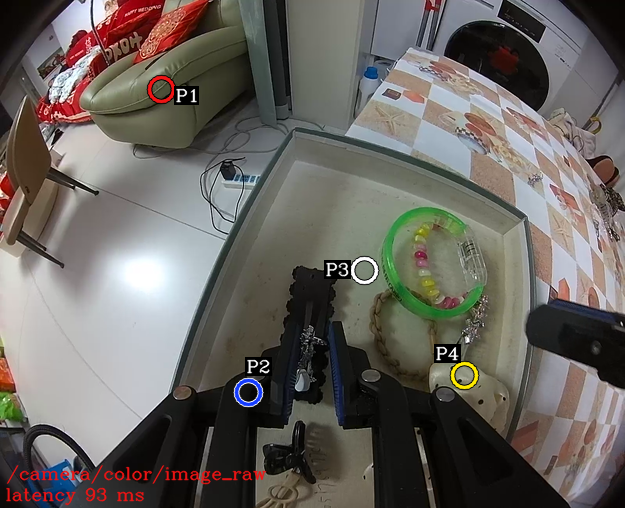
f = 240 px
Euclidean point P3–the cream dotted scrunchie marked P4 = 9.1 cm
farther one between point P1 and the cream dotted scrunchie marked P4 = point P1
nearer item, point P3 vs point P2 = point P2
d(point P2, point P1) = 82.0 cm
